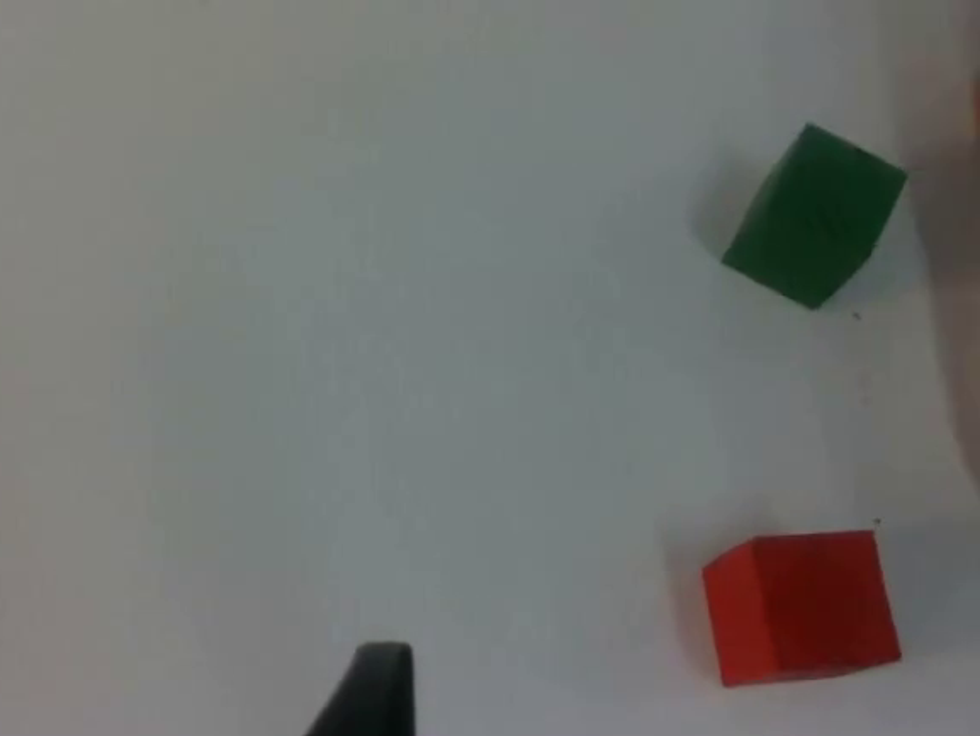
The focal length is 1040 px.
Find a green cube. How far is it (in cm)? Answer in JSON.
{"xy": [814, 211], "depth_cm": 44.3}
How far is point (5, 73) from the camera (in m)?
0.482
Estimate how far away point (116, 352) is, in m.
0.439
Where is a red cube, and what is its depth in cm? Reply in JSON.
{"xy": [797, 605], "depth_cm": 38.1}
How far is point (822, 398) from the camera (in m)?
0.469
